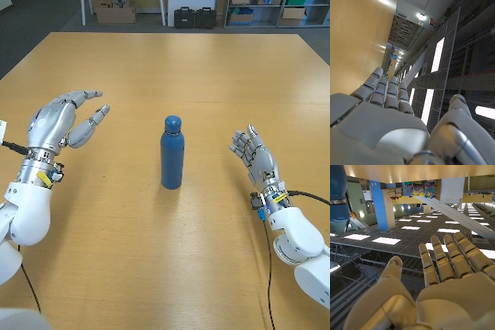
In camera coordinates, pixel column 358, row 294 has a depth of 3.87 m.
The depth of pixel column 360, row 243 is 4.66 m.
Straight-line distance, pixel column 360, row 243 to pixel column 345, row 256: 0.88 m.
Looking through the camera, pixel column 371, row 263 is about 4.99 m away.
